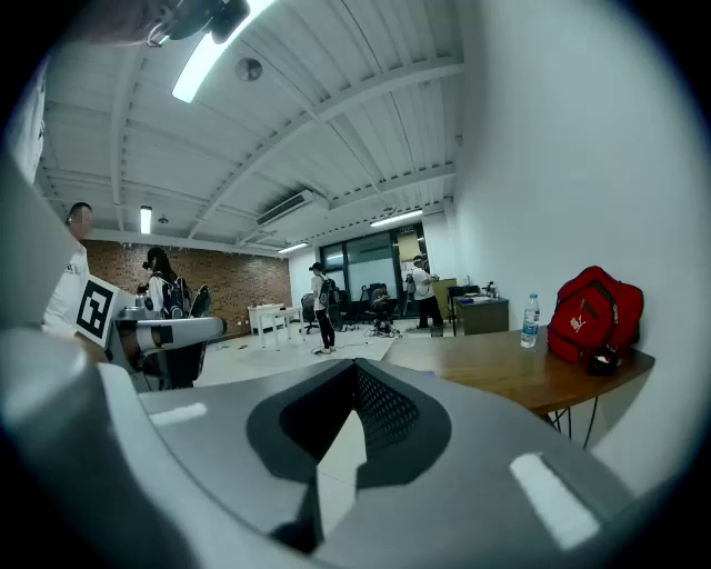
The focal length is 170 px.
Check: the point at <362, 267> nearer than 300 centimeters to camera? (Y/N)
N
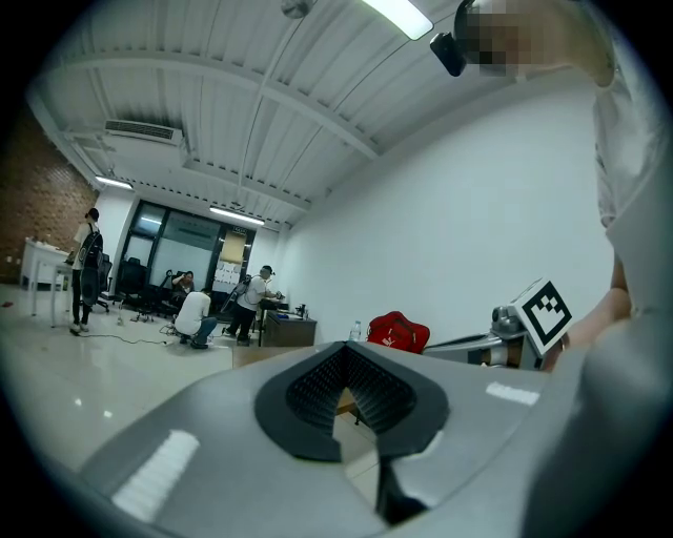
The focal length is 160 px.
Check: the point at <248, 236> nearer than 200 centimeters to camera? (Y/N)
N
